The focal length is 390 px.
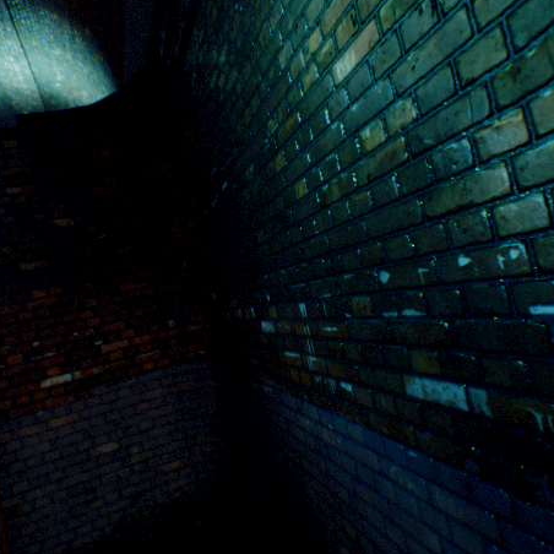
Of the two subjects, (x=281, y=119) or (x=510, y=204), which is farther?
(x=281, y=119)

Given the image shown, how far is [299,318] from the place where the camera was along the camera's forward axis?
6.85ft

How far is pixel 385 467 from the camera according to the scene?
63.4 inches

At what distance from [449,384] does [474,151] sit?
26.4 inches

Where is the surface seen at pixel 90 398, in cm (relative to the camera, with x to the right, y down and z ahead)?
(-181, 118, 381)

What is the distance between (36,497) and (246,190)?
3.43 meters

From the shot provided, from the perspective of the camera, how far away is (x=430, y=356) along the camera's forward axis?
1240mm

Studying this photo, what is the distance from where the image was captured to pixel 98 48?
26.9 ft

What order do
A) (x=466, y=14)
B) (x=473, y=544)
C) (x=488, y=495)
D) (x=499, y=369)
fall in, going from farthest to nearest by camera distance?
(x=473, y=544) → (x=488, y=495) → (x=499, y=369) → (x=466, y=14)

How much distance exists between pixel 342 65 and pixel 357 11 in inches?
6.4

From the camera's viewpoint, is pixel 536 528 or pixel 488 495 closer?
pixel 536 528

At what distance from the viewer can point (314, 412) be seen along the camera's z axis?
2.15 meters

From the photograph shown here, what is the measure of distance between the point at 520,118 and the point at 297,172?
3.47ft

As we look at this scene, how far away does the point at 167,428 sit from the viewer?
4021mm

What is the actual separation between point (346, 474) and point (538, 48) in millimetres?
1848

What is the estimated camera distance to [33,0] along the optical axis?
7.80 metres

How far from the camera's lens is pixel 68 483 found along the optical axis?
368cm

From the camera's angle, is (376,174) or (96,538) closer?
(376,174)

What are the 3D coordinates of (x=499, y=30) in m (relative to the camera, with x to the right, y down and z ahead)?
(0.48, -0.53, 0.84)

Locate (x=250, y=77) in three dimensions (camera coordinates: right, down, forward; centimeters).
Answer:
(-14, -107, 206)

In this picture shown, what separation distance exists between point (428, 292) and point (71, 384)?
3.67 m

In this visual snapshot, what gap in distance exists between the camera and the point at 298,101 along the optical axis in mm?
1658

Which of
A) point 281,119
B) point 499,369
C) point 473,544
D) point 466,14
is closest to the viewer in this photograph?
point 466,14
